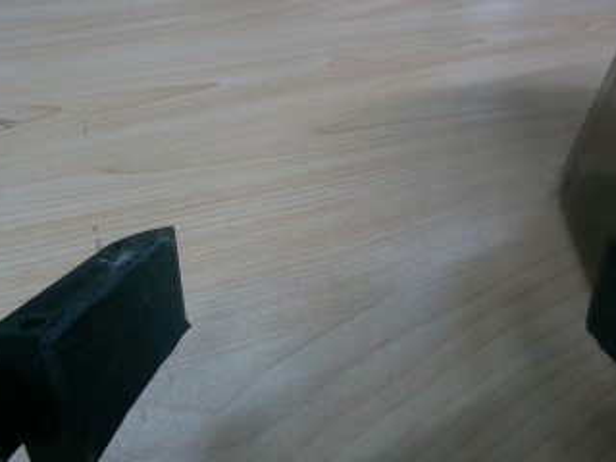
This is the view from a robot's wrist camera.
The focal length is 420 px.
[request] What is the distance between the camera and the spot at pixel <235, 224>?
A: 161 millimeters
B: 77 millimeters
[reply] A
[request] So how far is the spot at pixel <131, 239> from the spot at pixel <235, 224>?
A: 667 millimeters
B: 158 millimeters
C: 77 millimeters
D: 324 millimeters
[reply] C
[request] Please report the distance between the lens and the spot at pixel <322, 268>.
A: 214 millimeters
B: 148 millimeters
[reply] B
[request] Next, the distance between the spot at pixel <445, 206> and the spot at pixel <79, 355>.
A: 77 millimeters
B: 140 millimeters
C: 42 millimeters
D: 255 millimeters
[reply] B
